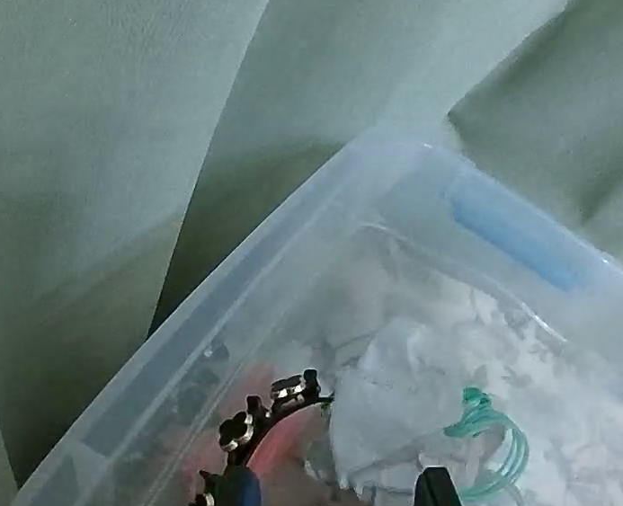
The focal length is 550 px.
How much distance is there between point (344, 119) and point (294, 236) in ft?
0.623

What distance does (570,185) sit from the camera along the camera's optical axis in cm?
41.4

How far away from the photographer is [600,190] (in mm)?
397

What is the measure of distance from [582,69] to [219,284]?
1.087 ft

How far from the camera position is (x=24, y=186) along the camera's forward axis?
0.187m

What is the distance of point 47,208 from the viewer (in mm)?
207

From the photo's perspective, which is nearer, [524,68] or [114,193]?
[114,193]

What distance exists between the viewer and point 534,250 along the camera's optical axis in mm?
303

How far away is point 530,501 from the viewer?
347mm

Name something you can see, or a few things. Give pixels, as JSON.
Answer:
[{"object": "clear container", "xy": [120, 444]}]

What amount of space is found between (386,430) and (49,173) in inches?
6.73

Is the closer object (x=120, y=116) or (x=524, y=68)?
(x=120, y=116)

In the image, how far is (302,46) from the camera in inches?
13.78

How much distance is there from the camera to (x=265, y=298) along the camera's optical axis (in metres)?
0.206

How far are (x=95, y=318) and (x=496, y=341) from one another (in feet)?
1.100

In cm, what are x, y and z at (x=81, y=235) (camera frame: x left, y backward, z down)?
(10.5, -23.9, -1.1)

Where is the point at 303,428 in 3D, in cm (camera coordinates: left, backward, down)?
(0.4, -23.0, 7.5)

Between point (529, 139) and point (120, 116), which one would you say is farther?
point (529, 139)
